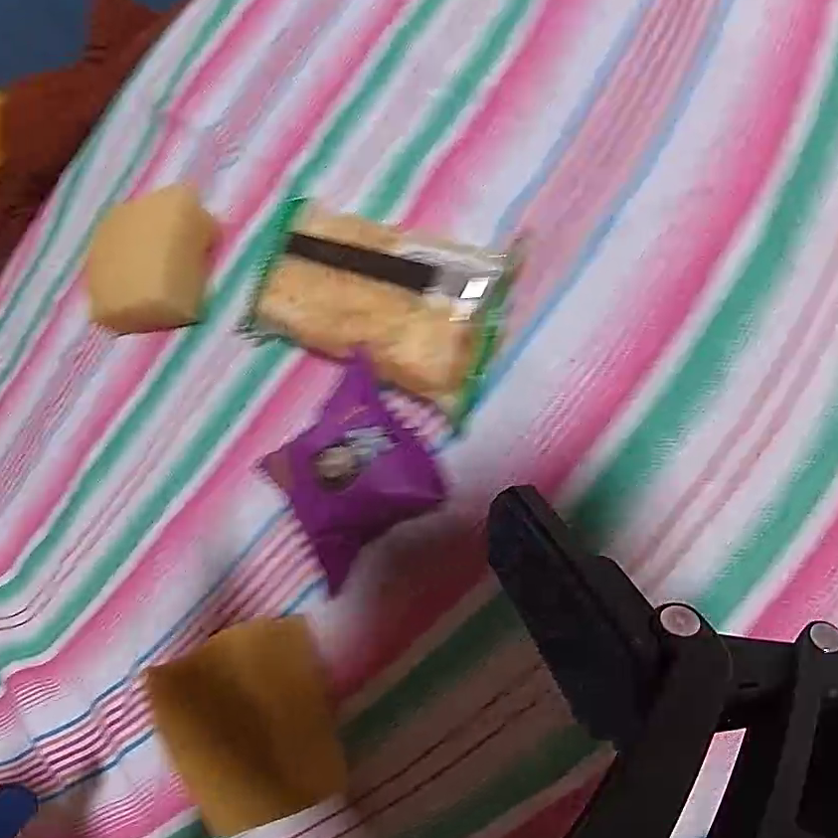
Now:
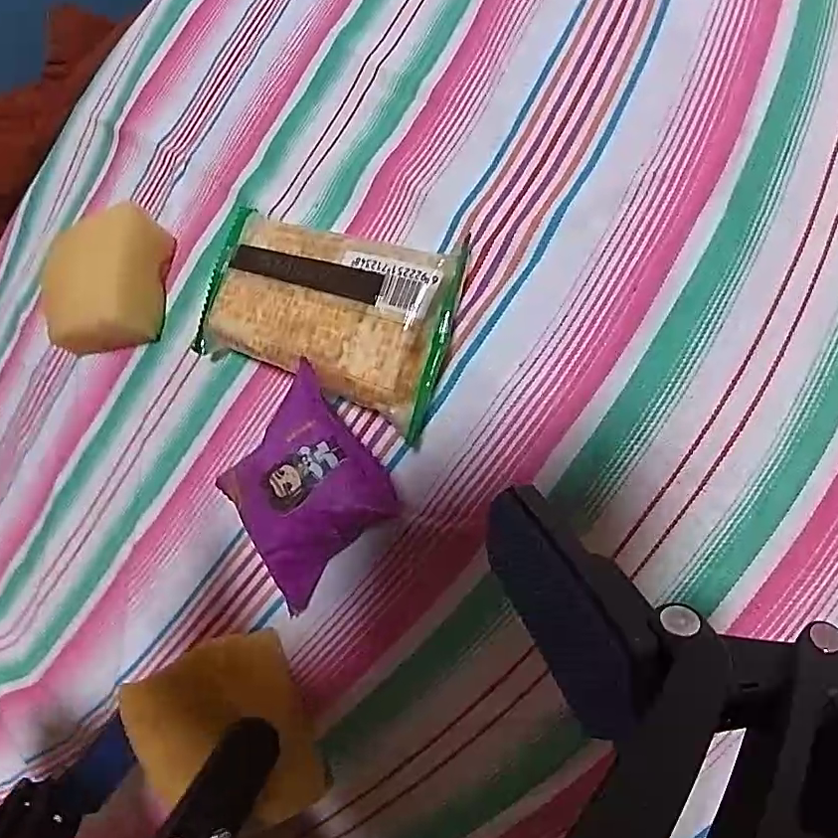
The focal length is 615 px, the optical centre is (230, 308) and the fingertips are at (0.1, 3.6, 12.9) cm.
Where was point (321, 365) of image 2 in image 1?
[372, 352]
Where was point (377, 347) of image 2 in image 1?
[429, 337]
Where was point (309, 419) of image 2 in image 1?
[361, 403]
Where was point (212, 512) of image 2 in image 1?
[248, 495]
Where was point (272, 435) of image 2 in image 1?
[322, 418]
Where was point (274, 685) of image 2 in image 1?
[300, 671]
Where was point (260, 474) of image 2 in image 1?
[308, 455]
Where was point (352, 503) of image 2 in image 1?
[402, 487]
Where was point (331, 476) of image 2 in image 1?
[383, 459]
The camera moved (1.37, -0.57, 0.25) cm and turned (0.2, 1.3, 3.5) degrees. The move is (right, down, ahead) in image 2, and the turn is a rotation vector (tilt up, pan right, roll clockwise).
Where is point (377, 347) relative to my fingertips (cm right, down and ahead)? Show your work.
Match in image 1: (429, 337)
Lens distortion: too large to triangulate
Estimated depth: about 17.3 cm
Right of the camera = (x - centre x) * depth / focal length = (377 - 230) * 17.3 / 615 = 4.1 cm
Down from the camera = (y - centre y) * depth / focal length = (347 - 308) * 17.3 / 615 = 1.1 cm
Offset = (right, down, depth) - fingertips = (4.1, 1.1, 17.3) - (0.1, 3.6, 12.9) = (4.0, -2.5, 4.4) cm
If I closed now, would that point be between the fingertips? no
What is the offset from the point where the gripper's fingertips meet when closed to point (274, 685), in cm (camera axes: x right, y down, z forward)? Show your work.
Match in image 1: (300, 671)
Lens distortion: too large to triangulate
Estimated depth: about 16.2 cm
Right of the camera: about 1.3 cm
Down from the camera: about 11.5 cm
Offset = (right, down, depth) - fingertips = (1.3, 11.5, 16.2) - (0.1, 3.6, 12.9) = (1.2, 7.9, 3.3) cm
If I closed now, would that point be between the fingertips? no
